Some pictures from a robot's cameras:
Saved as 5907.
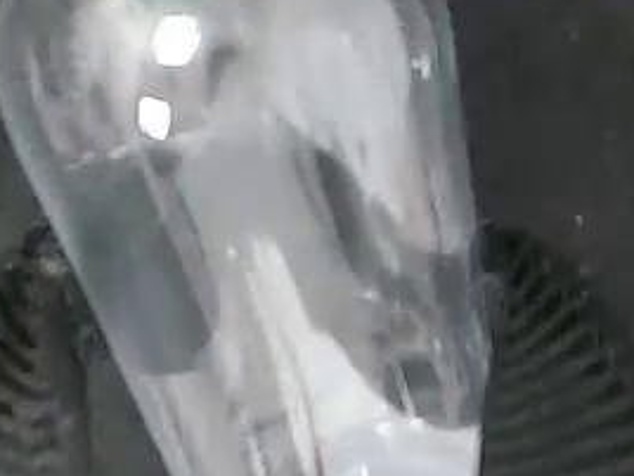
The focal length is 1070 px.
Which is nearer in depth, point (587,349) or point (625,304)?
Point (587,349)
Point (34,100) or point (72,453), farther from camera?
Point (34,100)
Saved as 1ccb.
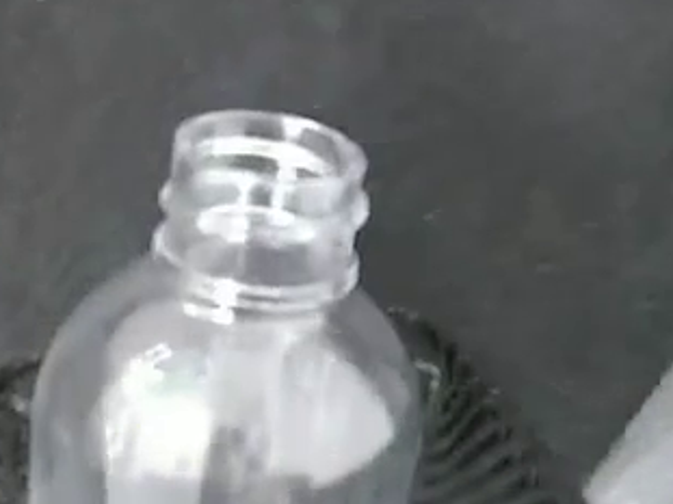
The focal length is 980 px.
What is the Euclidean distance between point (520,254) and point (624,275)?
0.6 inches
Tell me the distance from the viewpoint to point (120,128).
5.1 inches
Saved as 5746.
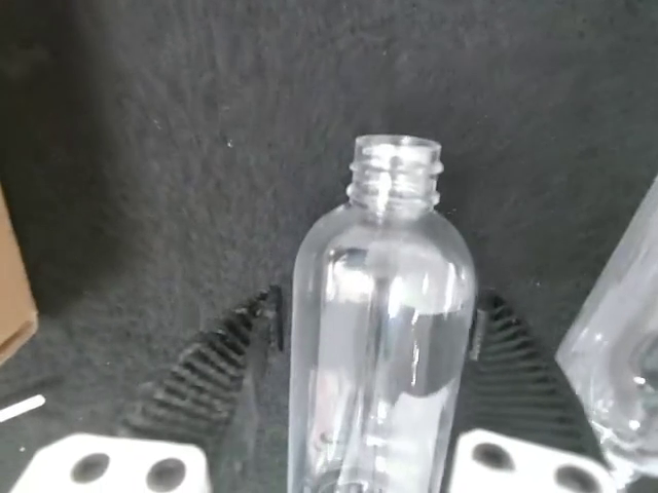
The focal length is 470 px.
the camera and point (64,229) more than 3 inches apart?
Yep
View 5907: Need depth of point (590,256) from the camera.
5.7 inches
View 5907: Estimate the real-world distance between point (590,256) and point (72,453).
3.0 inches
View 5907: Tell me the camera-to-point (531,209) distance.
5.6 inches
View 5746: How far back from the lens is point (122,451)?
3.6 inches
